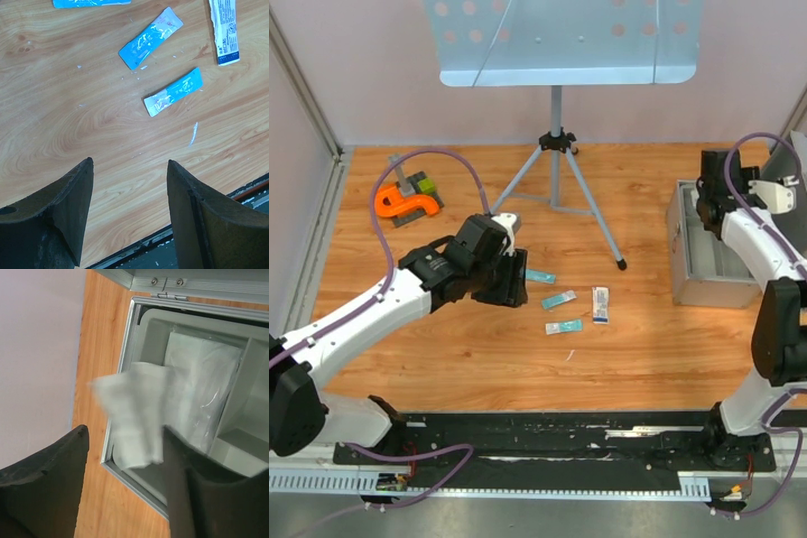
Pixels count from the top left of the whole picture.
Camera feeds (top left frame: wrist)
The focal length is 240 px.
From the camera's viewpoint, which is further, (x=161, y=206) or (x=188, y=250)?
(x=161, y=206)

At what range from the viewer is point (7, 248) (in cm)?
5.0

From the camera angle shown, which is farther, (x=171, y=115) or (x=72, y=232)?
(x=171, y=115)

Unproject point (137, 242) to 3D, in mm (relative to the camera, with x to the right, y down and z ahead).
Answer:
(4, 150, 333)

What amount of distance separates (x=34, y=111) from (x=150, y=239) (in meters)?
0.23

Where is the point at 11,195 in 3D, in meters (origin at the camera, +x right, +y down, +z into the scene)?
(-0.135, 0.068, 0.263)

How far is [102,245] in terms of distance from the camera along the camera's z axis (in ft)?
1.03

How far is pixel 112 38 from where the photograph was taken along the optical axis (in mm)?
252

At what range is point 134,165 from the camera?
29.7cm

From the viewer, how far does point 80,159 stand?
275 millimetres

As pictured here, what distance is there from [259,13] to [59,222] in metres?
0.33

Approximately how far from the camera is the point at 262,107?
1.087ft

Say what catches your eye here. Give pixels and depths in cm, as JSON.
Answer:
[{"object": "white strip", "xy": [224, 31], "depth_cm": 27.7}]

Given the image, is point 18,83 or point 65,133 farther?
point 65,133

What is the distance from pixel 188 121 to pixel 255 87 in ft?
0.34

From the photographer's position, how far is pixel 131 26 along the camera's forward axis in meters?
0.25

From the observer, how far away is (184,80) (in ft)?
0.93

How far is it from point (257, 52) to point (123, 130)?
19.7 centimetres
